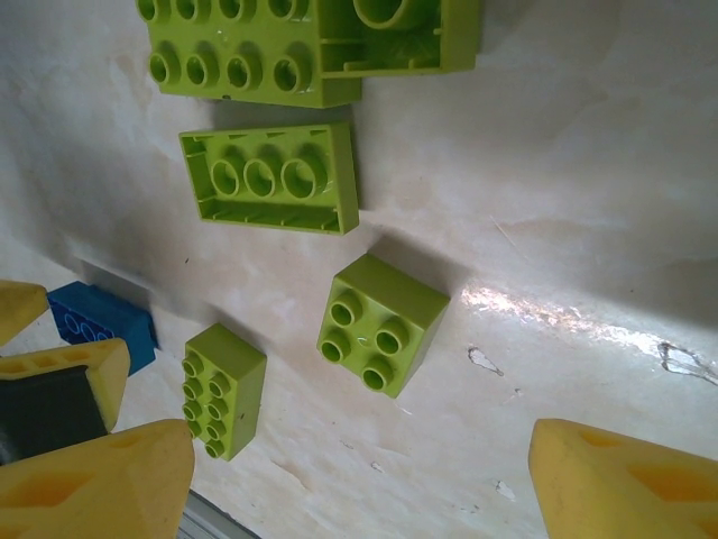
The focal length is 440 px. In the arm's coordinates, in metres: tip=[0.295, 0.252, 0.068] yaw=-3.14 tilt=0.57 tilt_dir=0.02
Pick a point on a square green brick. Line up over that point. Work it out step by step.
Square green brick: at (381, 323)
Going straight down, the gripper lands at: (461, 319)
Offset right in the picture: about -0.017 m
Offset up in the picture: about 0.003 m
Picture right, in the arm's axes = (cos(yaw), sin(yaw)) = (cos(-3.14), sin(-3.14)) = (-1.000, -0.002)
Picture up, in the arm's axes = (-sin(yaw), cos(yaw)) = (0.002, -1.000)
Move = offset right * picture right + offset up * picture up = -0.017 * (-1.000, -0.002) + 0.003 * (0.002, -1.000) = (0.017, -0.003) m
New position = tip + move = (0.295, 0.252) + (0.017, -0.003) = (0.312, 0.249) m
Distance to move = sqrt(0.017^2 + (-0.003)^2) = 0.017 m
Lined up before moving (within 0.02 m)? 0.017 < 0.02, so yes
